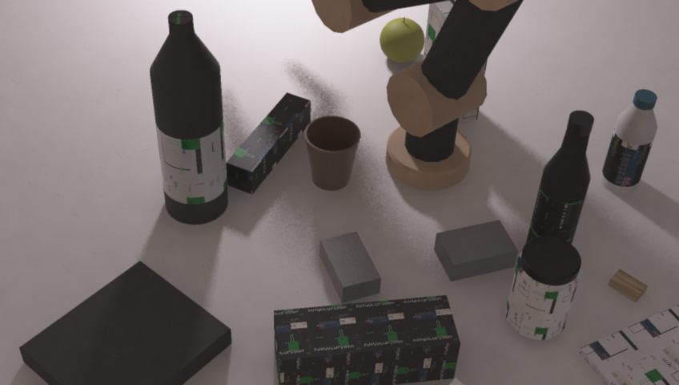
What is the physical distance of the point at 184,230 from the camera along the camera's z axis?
1.367 meters

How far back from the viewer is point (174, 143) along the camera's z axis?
1.277 meters

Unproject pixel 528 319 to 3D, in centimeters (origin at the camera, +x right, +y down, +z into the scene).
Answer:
(23.3, 15.6, 122.6)

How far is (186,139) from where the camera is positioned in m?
1.268

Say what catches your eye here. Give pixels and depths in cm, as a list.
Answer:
- block (349, 267): 128.8 cm

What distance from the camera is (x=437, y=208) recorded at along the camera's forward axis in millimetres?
1417

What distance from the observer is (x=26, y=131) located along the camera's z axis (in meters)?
1.503

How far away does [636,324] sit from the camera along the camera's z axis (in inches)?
49.77

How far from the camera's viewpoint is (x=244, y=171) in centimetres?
139.7

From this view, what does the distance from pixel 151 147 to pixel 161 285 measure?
30.1 centimetres

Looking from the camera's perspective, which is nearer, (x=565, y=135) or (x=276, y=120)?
(x=565, y=135)

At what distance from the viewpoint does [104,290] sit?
1.247 m

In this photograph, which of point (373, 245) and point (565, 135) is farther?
point (373, 245)

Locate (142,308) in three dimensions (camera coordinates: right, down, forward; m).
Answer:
(-0.243, 0.143, 1.229)

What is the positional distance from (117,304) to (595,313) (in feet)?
1.996

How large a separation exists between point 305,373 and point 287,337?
4.6 cm

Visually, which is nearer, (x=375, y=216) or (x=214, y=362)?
(x=214, y=362)

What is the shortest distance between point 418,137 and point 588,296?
12.60 inches
